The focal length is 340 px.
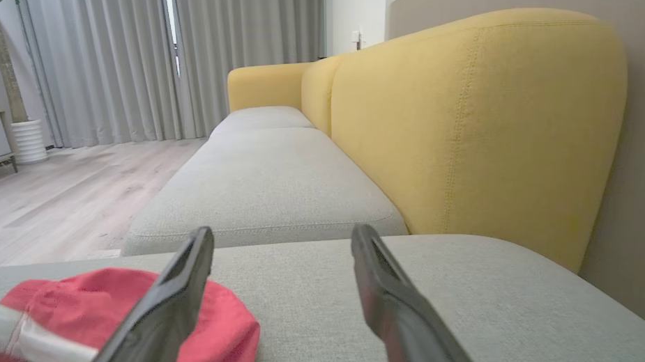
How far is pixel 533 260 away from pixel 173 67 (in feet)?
12.131

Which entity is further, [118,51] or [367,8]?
[118,51]

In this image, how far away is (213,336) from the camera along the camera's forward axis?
229 millimetres

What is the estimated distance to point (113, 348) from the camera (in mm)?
64

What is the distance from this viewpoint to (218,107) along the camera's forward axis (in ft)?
11.829

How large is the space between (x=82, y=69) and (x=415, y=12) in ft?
11.015

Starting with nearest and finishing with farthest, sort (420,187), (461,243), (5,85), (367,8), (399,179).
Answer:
(461,243) < (420,187) < (399,179) < (367,8) < (5,85)

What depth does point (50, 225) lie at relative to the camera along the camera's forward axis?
1.460m

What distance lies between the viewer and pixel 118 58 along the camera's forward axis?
3321 mm

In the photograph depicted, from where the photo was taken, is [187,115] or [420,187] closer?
[420,187]

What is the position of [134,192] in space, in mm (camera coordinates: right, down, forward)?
(-1107, 63, 1906)

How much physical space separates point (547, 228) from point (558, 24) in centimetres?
33.0

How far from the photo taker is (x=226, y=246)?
0.620 m

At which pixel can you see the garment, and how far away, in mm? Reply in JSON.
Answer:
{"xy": [222, 335], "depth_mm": 232}

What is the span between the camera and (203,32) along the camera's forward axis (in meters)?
3.403

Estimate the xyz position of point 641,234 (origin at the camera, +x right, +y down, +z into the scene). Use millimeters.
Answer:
(521, 90, 607)

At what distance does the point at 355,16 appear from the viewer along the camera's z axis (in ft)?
7.746

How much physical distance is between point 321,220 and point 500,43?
397 mm
